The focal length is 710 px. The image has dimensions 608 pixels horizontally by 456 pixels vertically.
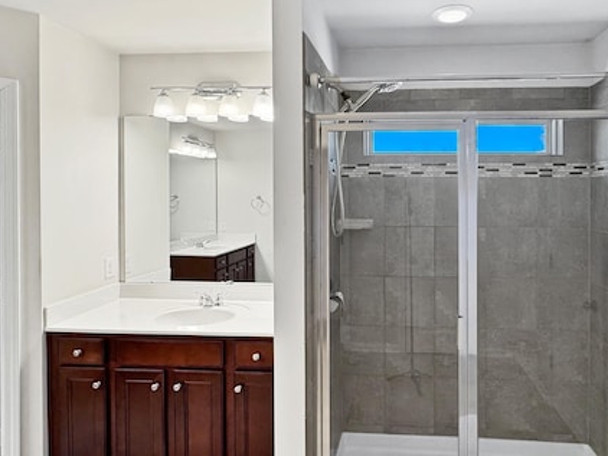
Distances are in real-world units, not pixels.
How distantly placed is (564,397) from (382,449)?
76cm

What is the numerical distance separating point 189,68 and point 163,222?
0.94 m

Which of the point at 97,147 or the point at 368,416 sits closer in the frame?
the point at 368,416

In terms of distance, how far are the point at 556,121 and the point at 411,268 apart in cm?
81

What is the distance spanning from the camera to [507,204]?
2.88m

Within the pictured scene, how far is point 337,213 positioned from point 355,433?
36.9 inches

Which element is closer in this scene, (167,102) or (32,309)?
(32,309)

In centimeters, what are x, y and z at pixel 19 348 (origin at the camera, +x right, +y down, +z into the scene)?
(-135, 58, 327)

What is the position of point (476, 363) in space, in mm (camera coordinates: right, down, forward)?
(693, 548, 2930)

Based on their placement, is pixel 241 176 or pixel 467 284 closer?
pixel 467 284

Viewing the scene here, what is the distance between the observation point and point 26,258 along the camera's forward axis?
3.29 metres

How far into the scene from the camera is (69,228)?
3.64 meters

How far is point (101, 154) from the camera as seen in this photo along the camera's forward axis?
4.01 metres

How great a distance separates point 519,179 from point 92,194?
229cm

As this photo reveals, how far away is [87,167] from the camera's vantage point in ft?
12.6

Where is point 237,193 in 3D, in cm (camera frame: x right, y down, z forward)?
(-40, -20, 414)

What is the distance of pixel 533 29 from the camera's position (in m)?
3.75

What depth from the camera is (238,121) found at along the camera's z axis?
412 centimetres

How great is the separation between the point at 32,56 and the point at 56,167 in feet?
1.82

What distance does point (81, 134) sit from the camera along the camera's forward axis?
3752 mm

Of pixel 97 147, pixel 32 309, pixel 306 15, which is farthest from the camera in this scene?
pixel 97 147

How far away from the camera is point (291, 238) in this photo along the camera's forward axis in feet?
8.98

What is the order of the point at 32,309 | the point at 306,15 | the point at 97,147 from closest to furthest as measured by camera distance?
the point at 306,15
the point at 32,309
the point at 97,147
